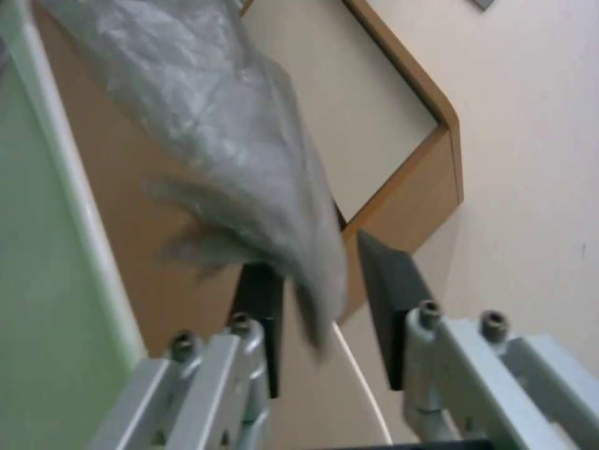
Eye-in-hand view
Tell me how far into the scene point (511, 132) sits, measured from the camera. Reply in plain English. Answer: In this image, the depth of point (511, 132) is roughly 24.4 inches.
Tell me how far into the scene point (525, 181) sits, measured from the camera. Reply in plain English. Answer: In this image, the depth of point (525, 181) is roughly 23.4 inches.
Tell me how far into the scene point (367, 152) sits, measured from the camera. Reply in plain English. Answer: In this image, the depth of point (367, 152) is roughly 16.0 inches.
